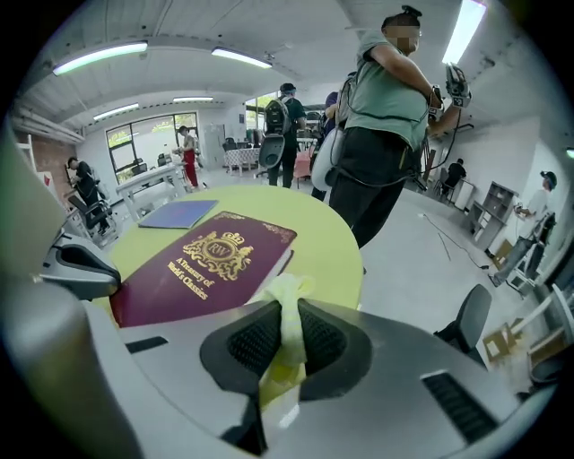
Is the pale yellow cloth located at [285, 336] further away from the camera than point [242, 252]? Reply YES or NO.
NO
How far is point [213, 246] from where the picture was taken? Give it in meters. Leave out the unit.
0.164
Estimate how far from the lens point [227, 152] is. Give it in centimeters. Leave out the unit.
345.0
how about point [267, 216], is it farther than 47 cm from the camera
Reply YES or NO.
NO
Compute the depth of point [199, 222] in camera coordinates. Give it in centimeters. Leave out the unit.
28.8
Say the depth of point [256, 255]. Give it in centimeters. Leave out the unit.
15.4
